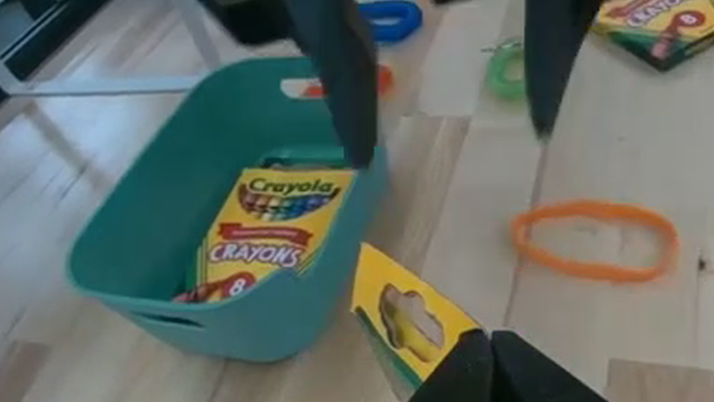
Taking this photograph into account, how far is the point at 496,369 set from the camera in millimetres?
86

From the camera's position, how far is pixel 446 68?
0.391 metres

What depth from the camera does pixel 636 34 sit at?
343mm

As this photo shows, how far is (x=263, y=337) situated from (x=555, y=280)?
12.4 cm

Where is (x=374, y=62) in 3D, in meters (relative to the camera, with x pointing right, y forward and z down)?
(0.007, 0.211, -0.046)

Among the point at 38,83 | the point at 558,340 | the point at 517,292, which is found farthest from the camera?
the point at 38,83

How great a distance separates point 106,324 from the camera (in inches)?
12.68

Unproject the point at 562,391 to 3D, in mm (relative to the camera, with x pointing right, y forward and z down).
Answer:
(27, 76, 25)

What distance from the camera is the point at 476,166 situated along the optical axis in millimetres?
319

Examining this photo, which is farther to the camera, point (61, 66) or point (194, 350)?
point (61, 66)

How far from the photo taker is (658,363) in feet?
0.699

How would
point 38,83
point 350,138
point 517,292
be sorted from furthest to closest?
point 38,83, point 517,292, point 350,138

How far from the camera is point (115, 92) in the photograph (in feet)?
1.615

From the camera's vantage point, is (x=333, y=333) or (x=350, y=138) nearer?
(x=350, y=138)

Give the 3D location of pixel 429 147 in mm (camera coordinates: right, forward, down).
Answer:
(41, 342, -30)

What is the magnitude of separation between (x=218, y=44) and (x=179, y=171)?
0.210 metres

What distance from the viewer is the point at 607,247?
0.257 meters

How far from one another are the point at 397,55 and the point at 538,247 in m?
0.197

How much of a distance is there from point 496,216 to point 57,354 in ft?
0.749

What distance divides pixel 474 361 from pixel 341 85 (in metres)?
0.112

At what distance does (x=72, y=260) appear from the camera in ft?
0.848

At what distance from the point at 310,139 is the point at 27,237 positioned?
18.7 cm

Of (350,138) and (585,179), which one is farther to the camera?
(585,179)
